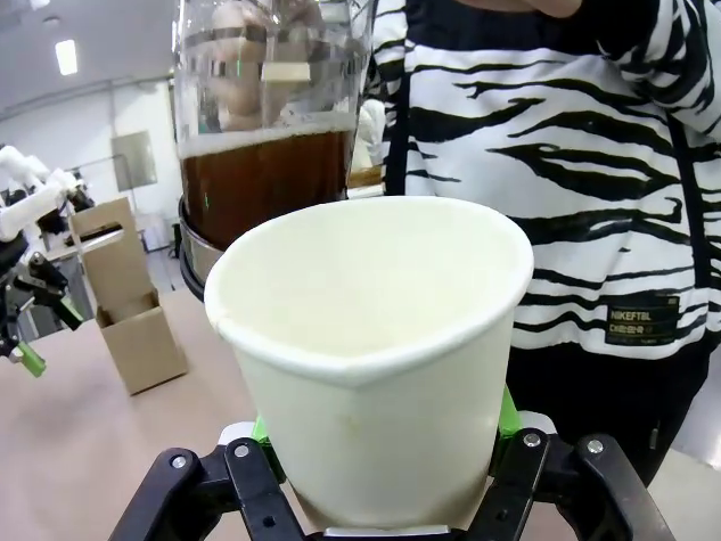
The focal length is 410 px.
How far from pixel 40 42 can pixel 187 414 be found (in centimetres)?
409.2

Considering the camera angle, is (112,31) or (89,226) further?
(112,31)

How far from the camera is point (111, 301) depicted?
1.609ft

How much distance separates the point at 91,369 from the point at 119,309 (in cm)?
11.5

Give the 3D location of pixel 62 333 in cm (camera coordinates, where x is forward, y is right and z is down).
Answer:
(66.2, -58.7, 12.0)

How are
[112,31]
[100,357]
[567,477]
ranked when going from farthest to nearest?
[112,31]
[100,357]
[567,477]

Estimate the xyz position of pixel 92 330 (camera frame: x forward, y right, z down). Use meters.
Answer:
(0.654, -0.497, 0.109)

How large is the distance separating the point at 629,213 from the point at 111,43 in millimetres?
4779

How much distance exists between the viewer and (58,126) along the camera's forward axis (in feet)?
14.804

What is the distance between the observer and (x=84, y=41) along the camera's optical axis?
299.5 centimetres

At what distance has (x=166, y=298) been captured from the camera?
770 mm

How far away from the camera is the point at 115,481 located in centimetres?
30.0

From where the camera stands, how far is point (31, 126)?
4243 millimetres

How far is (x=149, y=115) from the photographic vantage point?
5.314 metres

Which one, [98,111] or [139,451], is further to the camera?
[98,111]

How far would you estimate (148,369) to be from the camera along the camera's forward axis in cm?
45.1

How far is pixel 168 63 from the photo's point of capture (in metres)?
4.700

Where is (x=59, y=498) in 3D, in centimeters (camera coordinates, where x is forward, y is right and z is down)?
(27.0, -28.1, 21.0)

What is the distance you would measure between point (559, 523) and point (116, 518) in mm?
337

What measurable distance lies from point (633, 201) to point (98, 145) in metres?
6.372

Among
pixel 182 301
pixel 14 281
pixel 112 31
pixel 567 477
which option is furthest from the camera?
pixel 112 31

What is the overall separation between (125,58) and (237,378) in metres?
5.166

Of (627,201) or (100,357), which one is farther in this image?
(100,357)
